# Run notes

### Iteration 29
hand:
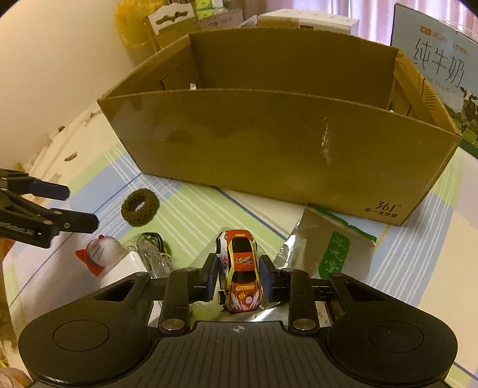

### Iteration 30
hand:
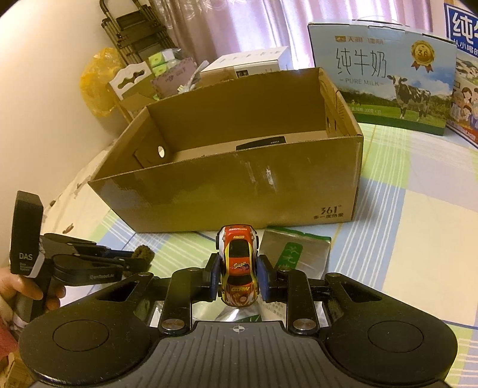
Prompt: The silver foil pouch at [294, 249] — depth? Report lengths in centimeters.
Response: about 22.2 centimetres

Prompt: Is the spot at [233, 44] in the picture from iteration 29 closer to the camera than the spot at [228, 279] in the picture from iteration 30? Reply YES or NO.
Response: NO

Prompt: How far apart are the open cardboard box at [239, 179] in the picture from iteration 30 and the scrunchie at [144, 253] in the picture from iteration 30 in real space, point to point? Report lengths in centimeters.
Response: about 18.1 centimetres

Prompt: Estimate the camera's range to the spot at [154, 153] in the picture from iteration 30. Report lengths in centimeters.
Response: about 39.7 centimetres

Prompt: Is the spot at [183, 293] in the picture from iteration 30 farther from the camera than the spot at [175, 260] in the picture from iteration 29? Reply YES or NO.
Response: NO

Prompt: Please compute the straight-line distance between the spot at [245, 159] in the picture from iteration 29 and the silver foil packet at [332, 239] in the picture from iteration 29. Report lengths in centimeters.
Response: about 9.9 centimetres

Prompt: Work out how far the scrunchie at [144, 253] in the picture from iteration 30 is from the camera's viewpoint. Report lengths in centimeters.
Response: about 29.2 centimetres

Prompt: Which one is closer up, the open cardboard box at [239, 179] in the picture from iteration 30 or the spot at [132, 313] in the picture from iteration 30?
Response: the spot at [132, 313] in the picture from iteration 30

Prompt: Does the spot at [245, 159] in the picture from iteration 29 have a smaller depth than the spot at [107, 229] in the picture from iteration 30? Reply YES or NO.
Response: YES

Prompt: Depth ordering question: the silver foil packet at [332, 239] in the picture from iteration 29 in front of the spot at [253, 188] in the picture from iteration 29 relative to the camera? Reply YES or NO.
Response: YES

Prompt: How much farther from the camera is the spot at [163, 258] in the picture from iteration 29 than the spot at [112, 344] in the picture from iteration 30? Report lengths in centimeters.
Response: 11.7 centimetres

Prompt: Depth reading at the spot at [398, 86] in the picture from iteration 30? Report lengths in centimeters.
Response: about 26.7 centimetres

